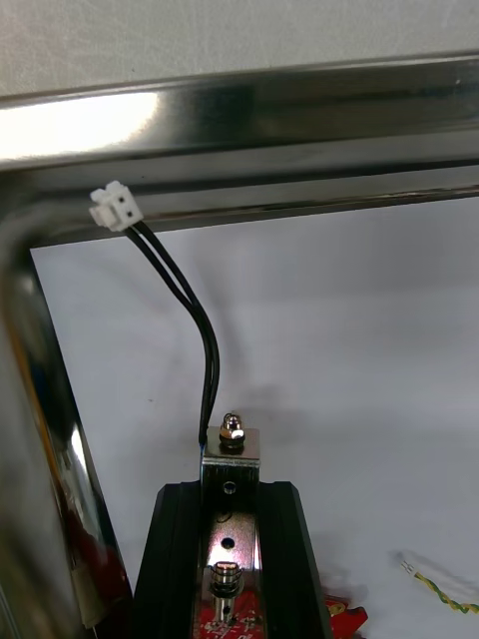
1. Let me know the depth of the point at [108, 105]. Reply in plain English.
The point at [108, 105] appears at a camera distance of 6.2 cm.
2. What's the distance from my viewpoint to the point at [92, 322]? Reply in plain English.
From the lens, the point at [92, 322] is about 10.4 cm away.
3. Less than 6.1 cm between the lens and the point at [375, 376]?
no
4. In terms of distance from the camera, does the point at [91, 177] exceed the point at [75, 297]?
no
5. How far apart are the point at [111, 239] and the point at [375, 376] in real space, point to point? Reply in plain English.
The real-world distance between the point at [111, 239] and the point at [375, 376] is approximately 8.1 cm.
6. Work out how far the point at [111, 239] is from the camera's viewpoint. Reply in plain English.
Seen from the camera, the point at [111, 239] lies at a depth of 9.7 cm.
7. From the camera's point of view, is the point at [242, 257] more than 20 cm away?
no
